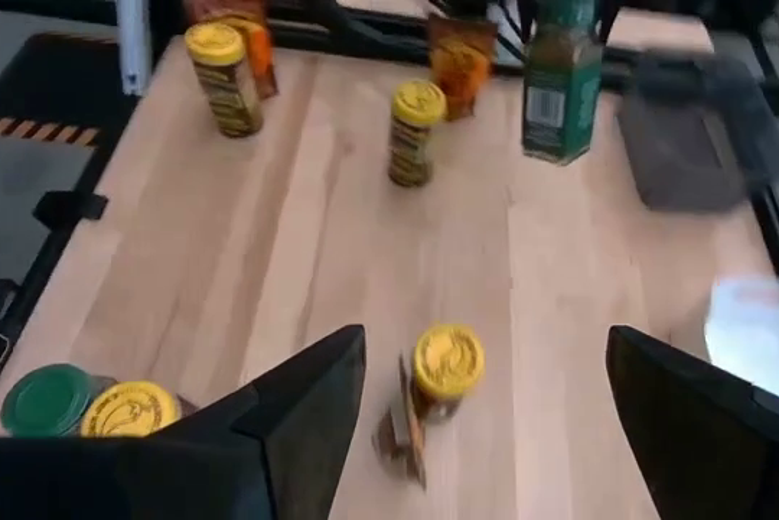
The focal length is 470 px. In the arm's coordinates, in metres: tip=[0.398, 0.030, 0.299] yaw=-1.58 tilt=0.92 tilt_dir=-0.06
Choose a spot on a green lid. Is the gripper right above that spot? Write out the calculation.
Green lid: at (46, 399)
Where the gripper would land: (428, 487)
Offset right in the image ~ -0.227 m
Offset up in the image ~ 0.031 m
Image right, in the arm's axes = (cos(yaw), sin(yaw)) = (cos(-1.58), sin(-1.58)) = (-0.009, -1.000)
Image up, in the arm's axes = (-sin(yaw), cos(yaw)) = (1.000, -0.009)
Move = offset right * image right + offset up * image up = -0.227 * (-0.009, -1.000) + 0.031 * (1.000, -0.009) = (0.033, 0.227) m
New position = tip + move = (0.398, 0.030) + (0.033, 0.227) = (0.431, 0.257) m
Distance to move = sqrt(0.033**2 + 0.227**2) = 0.229 m
Lined up (within 0.02 m)? 0.229 >= 0.02, so no
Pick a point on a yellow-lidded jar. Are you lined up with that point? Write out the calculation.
Yellow-lidded jar: at (419, 100)
Where the gripper would land: (428, 487)
Offset right in the image ~ -0.020 m
Offset up in the image ~ 0.304 m
Image right, in the arm's axes = (cos(yaw), sin(yaw)) = (cos(-1.58), sin(-1.58)) = (-0.009, -1.000)
Image up, in the arm's axes = (-sin(yaw), cos(yaw)) = (1.000, -0.009)
Move = offset right * image right + offset up * image up = -0.020 * (-0.009, -1.000) + 0.304 * (1.000, -0.009) = (0.304, 0.017) m
New position = tip + move = (0.398, 0.030) + (0.304, 0.017) = (0.702, 0.047) m
Distance to move = sqrt(0.304**2 + 0.017**2) = 0.304 m
Lined up (within 0.02 m)? 0.304 >= 0.02, so no
